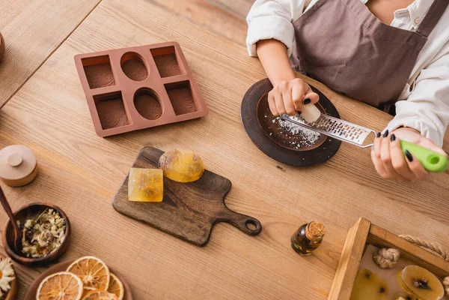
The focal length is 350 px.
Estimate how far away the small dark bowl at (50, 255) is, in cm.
71.4
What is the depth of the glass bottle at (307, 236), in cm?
81.1
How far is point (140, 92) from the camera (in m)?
0.98
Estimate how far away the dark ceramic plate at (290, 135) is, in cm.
100.3
